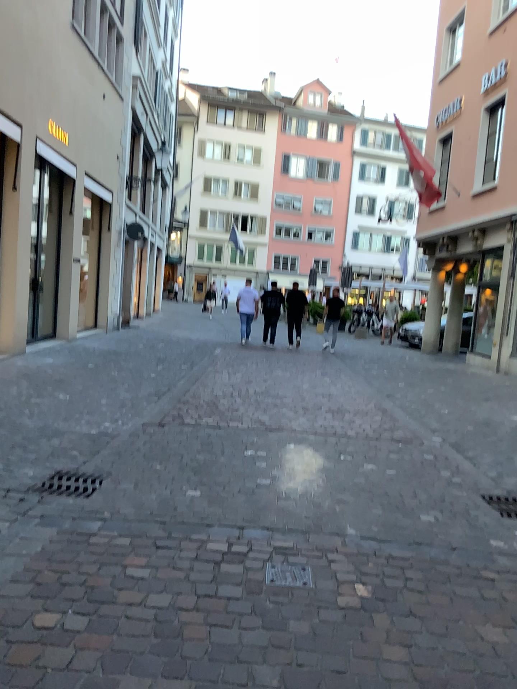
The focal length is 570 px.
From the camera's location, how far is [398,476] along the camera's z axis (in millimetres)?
4328

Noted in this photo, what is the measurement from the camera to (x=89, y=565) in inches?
104

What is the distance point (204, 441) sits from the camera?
15.9 ft

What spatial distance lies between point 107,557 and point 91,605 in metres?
0.45

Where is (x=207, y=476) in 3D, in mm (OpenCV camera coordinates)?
(-354, 985, 4031)

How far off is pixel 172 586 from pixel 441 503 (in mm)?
2138

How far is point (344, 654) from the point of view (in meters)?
2.05

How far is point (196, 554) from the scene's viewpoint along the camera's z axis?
9.19 feet

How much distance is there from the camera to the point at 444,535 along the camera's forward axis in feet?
10.9

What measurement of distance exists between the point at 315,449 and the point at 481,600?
7.60 feet

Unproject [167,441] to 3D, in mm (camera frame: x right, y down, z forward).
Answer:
(-765, 883, 4828)

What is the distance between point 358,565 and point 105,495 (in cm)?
167

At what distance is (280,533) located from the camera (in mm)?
3127

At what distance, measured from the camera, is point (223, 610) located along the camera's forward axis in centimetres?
229

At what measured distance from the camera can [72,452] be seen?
4457 mm

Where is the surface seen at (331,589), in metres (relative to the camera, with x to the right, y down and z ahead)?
(0.33, 1.12, 2.54)
